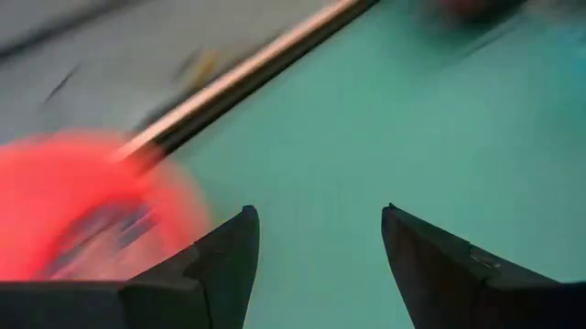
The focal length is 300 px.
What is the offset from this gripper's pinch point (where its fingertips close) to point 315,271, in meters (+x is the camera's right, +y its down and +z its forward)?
(0.011, 0.090, 0.200)

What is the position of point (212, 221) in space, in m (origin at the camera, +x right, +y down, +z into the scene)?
(-0.086, 0.056, 0.309)

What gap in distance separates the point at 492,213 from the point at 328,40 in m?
0.294

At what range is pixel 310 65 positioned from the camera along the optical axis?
0.369 meters

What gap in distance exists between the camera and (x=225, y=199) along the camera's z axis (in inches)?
12.42

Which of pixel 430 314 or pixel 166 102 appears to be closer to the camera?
pixel 430 314

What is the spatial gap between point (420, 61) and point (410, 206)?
7.78 inches

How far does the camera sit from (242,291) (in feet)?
0.274

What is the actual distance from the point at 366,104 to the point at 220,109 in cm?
17.6

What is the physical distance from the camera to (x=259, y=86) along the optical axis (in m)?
0.355

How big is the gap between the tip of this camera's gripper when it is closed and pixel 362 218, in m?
0.233

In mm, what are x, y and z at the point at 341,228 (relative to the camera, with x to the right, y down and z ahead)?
(50, 67, 324)

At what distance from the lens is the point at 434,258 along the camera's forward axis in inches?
2.86

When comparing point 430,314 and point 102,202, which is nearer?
point 430,314

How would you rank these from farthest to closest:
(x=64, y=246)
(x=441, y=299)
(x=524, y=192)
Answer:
(x=524, y=192), (x=64, y=246), (x=441, y=299)

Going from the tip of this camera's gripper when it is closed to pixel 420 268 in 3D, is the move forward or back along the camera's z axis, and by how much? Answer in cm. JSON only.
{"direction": "back", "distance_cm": 3.0}

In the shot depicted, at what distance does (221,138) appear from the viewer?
0.331 metres

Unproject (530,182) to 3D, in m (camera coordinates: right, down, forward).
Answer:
(0.298, 0.019, 0.371)

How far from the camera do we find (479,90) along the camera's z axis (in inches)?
15.56

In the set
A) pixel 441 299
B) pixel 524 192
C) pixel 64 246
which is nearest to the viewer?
pixel 441 299

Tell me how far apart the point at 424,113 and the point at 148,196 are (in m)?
0.337

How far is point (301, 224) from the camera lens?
1.049ft

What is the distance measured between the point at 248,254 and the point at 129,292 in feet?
0.173

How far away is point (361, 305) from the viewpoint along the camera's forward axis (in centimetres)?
30.8

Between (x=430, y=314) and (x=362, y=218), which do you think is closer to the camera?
(x=430, y=314)

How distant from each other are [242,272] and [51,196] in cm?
29.7

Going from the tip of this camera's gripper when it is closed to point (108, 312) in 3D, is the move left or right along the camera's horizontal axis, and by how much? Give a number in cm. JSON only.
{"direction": "left", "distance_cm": 3.3}
